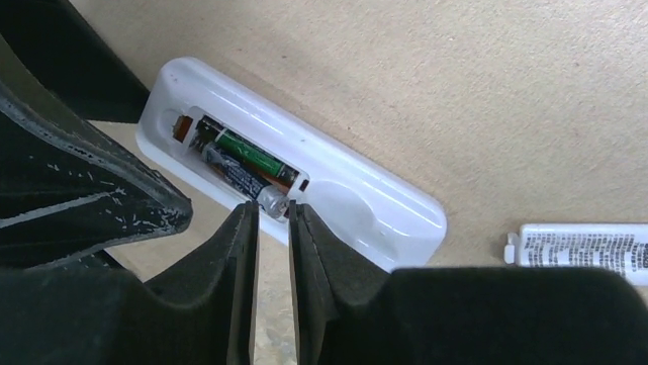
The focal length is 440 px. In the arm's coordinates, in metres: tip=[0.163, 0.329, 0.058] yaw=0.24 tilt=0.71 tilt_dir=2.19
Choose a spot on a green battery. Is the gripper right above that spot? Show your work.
Green battery: at (252, 157)
Spot straight below the gripper: (295, 184)
Error right in the picture ~ -0.018 m
Error up in the picture ~ 0.010 m
Picture right, in the arm's axes = (cos(yaw), sin(yaw)) = (cos(0.24), sin(0.24)) = (0.971, 0.238)
Picture up, in the arm's axes = (-sin(yaw), cos(yaw)) = (-0.238, 0.971)
Move = error right * picture right + error up * picture up = -0.018 * (0.971, 0.238) + 0.010 * (-0.238, 0.971) = (-0.020, 0.005) m
New position = tip + move = (0.163, 0.329) + (-0.020, 0.005) = (0.143, 0.334) m
Distance to move = sqrt((-0.020)**2 + 0.005**2) = 0.021 m
Lined up (within 0.02 m)? 0.021 >= 0.02, so no
